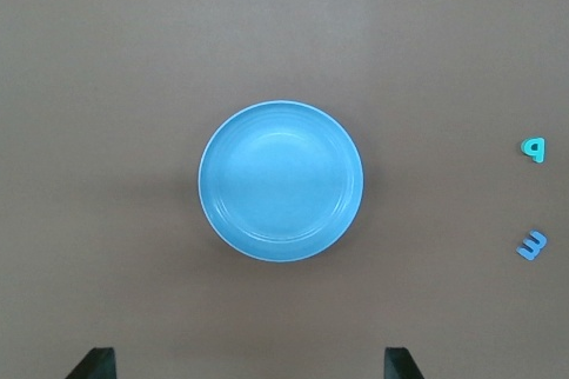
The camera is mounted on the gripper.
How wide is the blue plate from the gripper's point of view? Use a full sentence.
The width across the blue plate works out to 7.7 inches.
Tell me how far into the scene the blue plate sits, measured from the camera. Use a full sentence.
Along the camera's viewing axis, the blue plate is 22.1 inches out.
